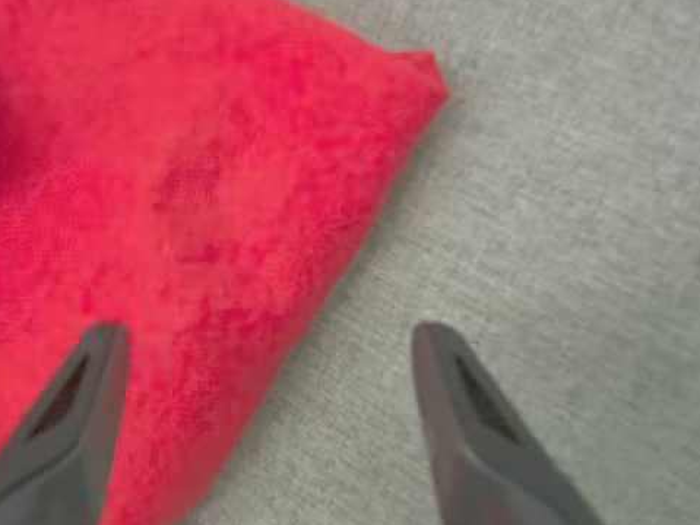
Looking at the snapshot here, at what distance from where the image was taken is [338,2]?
0.166m

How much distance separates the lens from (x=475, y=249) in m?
0.157

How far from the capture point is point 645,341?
151 millimetres

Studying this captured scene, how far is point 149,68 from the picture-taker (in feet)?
0.503

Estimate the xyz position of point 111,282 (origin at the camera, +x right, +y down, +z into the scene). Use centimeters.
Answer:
(-5.2, 0.4, 15.1)

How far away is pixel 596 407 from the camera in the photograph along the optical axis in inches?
5.96

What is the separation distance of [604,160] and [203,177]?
0.083 m

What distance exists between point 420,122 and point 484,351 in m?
0.050

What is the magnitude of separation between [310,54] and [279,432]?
0.083 metres

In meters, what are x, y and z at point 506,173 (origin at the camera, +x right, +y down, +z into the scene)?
(0.032, -0.019, 0.157)

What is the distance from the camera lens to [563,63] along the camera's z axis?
0.516 ft

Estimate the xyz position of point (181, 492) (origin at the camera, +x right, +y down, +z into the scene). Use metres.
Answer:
(-0.037, 0.050, 0.151)

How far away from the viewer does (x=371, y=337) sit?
0.160m

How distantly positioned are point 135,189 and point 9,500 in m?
0.092

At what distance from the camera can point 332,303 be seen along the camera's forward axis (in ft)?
0.531

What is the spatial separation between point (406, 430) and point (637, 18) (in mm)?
98

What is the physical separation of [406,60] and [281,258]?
0.047 metres

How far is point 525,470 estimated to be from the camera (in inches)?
3.19
